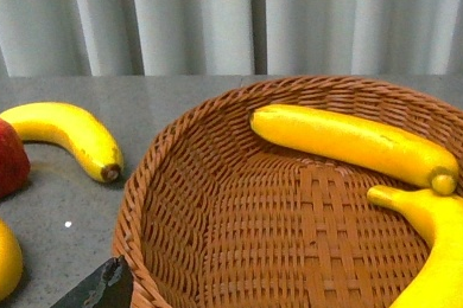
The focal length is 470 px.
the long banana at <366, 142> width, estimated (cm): 4
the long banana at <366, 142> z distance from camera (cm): 38
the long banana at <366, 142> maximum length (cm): 17
